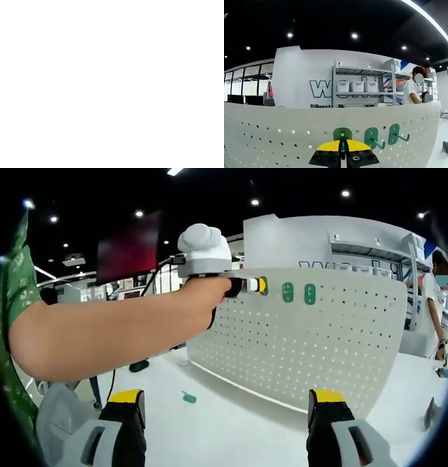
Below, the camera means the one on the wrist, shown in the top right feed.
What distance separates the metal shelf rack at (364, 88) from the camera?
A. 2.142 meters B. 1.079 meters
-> A
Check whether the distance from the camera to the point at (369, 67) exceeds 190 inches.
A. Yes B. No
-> B
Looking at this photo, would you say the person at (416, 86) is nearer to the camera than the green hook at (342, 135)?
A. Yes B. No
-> B
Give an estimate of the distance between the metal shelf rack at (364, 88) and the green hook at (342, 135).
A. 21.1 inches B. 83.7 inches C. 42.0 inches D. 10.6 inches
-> B
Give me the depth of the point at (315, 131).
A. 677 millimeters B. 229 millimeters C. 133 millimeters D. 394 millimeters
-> C
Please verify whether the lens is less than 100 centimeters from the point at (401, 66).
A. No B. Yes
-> A
